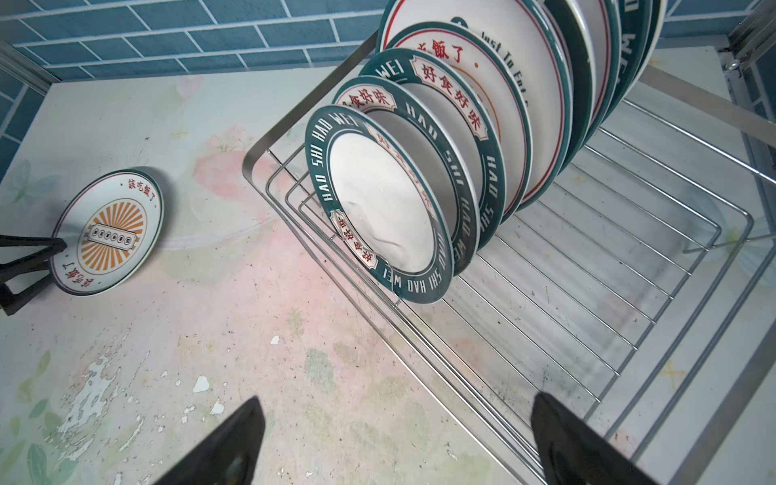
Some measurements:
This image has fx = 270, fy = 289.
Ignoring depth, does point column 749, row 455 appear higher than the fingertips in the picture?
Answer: no
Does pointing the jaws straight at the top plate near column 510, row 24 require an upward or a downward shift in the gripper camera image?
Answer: up
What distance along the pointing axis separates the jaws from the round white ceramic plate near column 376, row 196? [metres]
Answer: 0.185
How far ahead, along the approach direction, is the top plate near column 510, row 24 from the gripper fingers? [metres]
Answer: 0.162
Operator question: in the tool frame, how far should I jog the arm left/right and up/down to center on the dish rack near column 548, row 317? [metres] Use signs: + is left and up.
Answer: [-0.171, -0.105]
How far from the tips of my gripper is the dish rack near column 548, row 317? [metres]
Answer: 0.266
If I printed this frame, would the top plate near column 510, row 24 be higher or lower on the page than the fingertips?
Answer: higher
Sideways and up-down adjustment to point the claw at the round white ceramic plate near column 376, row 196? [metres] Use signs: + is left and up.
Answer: [0.013, 0.019]
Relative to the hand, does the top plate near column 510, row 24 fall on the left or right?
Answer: right
